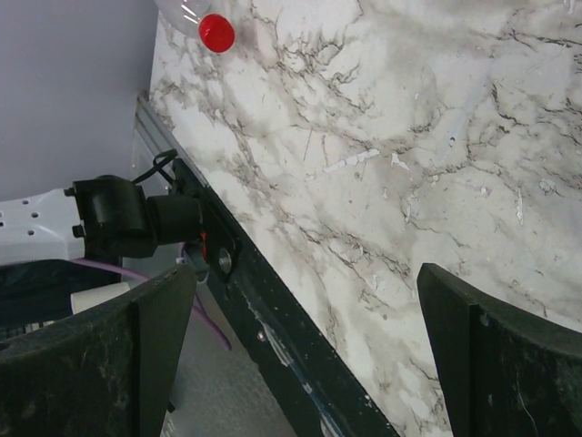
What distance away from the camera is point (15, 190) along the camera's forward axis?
68.6cm

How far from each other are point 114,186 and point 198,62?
7.26 inches

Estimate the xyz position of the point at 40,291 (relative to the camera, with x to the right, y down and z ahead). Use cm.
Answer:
(-52.2, 15.3, 86.0)

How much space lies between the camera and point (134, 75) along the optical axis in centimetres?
66.9

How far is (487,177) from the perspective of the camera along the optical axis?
0.719 ft

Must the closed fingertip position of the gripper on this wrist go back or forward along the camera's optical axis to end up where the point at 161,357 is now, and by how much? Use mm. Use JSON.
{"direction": "back", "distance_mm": 29}

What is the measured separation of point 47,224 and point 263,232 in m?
0.212

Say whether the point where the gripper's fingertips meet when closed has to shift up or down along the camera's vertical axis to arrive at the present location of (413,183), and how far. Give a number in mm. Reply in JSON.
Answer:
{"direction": "up", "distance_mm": 43}

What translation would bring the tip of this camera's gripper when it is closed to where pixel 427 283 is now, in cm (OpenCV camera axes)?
(4.3, 0.3, -1.5)

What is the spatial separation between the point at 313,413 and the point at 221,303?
0.629ft

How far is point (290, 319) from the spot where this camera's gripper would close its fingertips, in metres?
0.262

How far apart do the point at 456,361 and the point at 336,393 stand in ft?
0.895

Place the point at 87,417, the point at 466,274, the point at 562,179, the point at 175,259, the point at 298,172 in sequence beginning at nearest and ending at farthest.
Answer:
the point at 87,417 < the point at 562,179 < the point at 466,274 < the point at 298,172 < the point at 175,259

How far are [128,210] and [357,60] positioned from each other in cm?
29.2

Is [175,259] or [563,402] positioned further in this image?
[175,259]

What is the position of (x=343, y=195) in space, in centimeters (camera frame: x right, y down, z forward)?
(4.3, -1.9, 31.8)

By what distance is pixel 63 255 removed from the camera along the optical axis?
0.420 meters

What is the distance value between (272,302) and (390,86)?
9.98 inches

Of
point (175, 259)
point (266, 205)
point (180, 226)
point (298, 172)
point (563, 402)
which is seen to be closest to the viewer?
point (563, 402)

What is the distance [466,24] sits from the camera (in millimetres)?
219

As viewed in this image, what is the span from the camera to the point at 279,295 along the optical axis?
1.346 ft

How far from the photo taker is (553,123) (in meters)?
0.188

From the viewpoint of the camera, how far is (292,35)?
0.348 meters

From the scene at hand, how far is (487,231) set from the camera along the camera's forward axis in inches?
8.75

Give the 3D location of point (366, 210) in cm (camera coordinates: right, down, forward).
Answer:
(5.8, -0.6, 29.9)

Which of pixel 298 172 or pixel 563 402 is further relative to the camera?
pixel 298 172

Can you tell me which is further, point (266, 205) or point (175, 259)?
point (175, 259)
